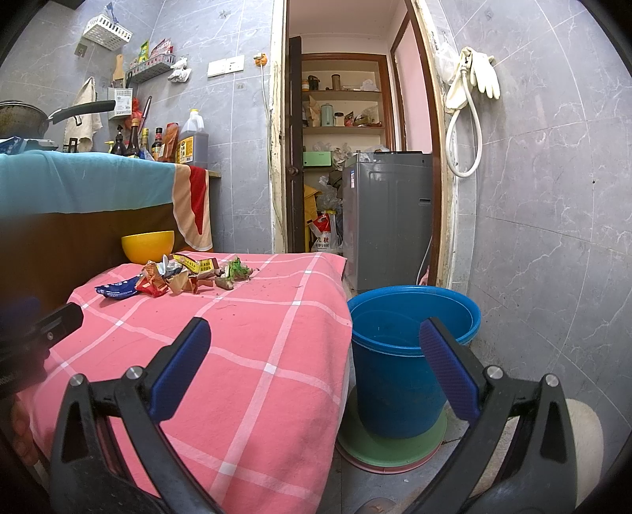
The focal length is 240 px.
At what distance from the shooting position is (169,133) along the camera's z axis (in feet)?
2.417

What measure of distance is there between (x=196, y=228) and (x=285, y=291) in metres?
0.547

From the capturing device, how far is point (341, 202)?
1.780m

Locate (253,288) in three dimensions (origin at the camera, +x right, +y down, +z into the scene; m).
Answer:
(-0.085, 0.053, 0.344)

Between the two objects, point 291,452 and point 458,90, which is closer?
point 291,452

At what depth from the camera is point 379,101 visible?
6.345 feet

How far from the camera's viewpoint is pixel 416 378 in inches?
12.25

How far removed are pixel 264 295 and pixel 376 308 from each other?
30.8cm

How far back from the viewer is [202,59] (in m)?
0.766

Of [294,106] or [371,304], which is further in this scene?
[294,106]

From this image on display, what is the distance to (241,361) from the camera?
0.627 ft

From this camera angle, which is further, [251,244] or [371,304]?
[251,244]

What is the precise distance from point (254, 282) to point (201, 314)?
0.425 ft

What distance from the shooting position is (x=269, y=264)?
485 mm

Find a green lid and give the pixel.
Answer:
(391, 451)

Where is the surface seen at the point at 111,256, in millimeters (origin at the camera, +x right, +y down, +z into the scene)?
(-449, 11, 406)

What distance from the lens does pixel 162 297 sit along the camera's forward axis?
0.294 meters

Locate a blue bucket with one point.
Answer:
(399,356)

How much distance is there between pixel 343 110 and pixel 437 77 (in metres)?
1.400
